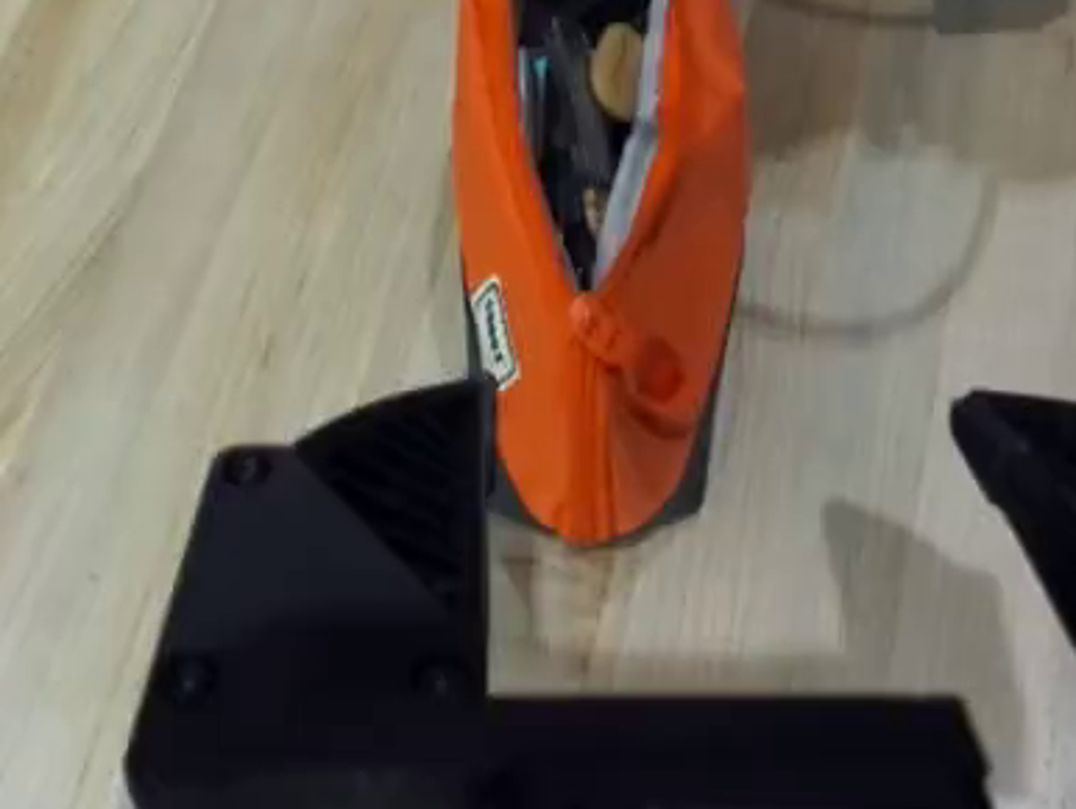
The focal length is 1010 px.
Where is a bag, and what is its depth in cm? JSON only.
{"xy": [558, 283], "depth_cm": 28.2}
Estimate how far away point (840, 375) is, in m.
0.358
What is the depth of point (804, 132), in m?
0.394
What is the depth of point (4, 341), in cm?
41.0
